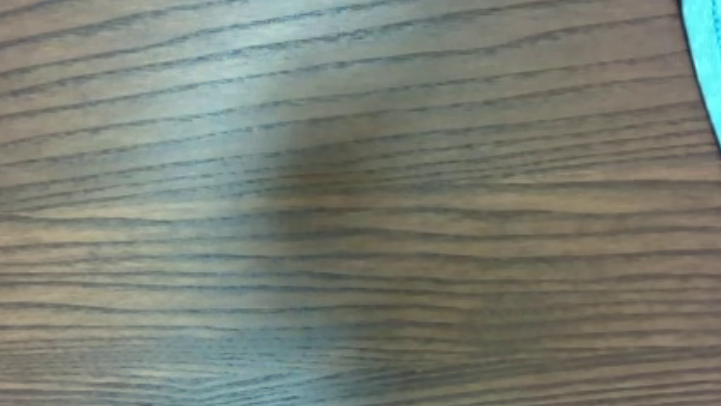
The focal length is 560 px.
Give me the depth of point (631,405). 23.3 cm.
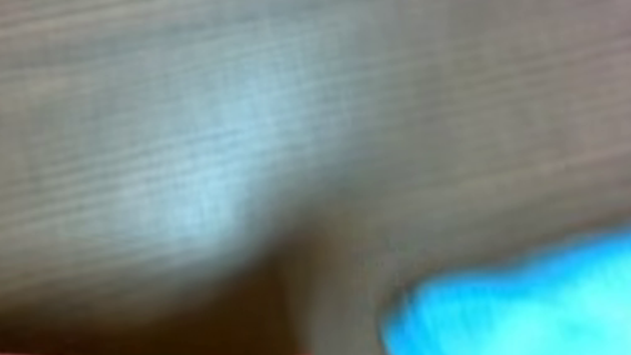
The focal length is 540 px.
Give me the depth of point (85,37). 19.6 cm.
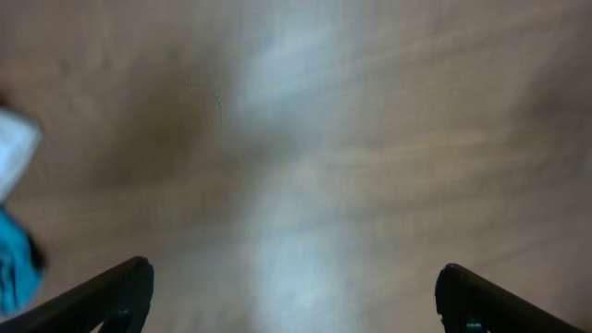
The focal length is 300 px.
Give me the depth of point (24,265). 27.2 cm.
